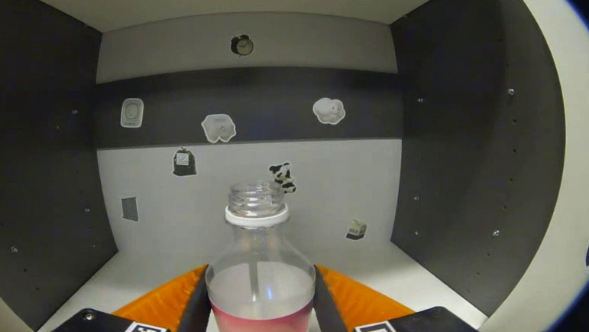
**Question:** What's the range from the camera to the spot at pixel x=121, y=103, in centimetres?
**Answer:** Approximately 27.5 cm

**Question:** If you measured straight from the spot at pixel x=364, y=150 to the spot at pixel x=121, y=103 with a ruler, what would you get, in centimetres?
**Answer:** Approximately 35.9 cm

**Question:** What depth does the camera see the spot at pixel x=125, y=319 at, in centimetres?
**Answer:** Approximately 5.9 cm

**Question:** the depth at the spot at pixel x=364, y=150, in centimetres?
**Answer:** Approximately 34.2 cm

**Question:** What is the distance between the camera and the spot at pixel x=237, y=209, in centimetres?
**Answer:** Approximately 10.1 cm

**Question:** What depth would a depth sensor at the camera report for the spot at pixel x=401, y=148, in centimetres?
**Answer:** Approximately 35.2 cm

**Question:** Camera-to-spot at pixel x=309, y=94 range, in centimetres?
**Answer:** Approximately 31.7 cm

